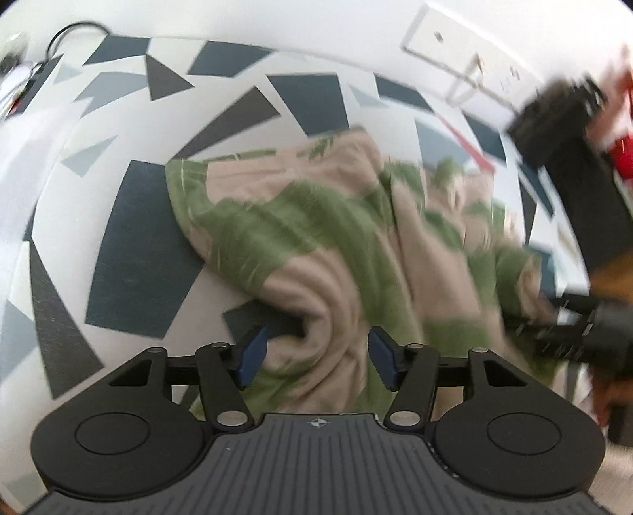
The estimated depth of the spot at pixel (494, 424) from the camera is 5.1 cm.
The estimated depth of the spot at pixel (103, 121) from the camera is 21.8 cm.
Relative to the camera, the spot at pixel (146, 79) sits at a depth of 25.8 cm.
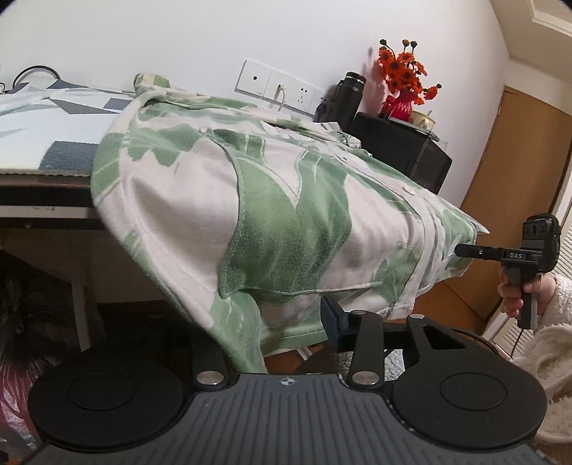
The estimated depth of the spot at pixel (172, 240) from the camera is 8.9 cm.
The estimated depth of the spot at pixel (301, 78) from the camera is 70.2 cm.
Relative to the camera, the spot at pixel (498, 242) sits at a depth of 170.5 cm.
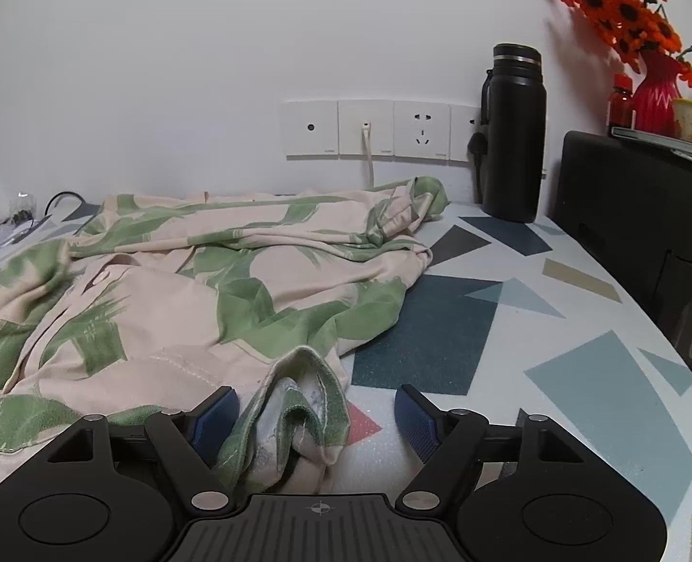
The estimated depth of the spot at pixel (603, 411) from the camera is 15.3 cm.
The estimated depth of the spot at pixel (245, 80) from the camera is 50.8 cm.
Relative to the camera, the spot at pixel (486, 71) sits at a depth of 42.1 cm.
